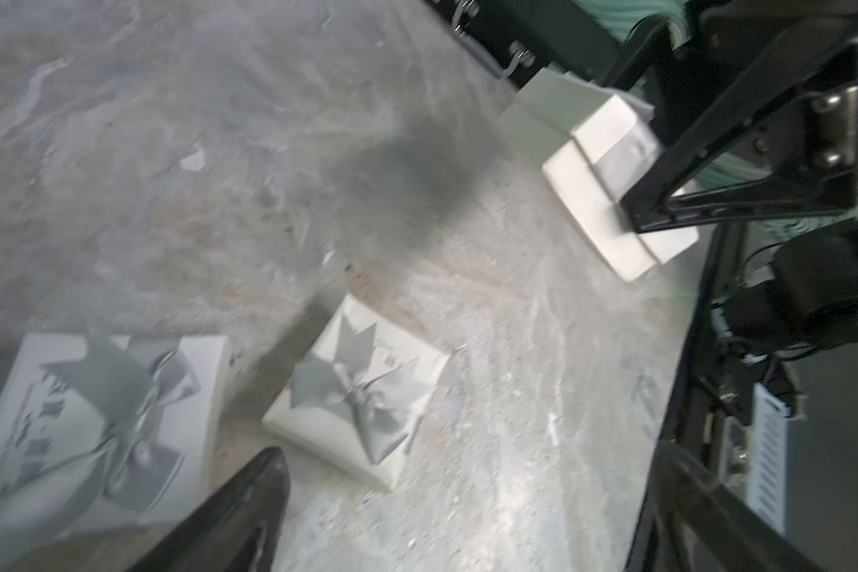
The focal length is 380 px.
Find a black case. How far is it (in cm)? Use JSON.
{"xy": [510, 16], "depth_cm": 46.7}
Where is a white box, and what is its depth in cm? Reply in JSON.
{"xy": [578, 128], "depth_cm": 14.2}
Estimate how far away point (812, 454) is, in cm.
38.6
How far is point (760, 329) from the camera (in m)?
0.373
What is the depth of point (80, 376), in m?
0.159
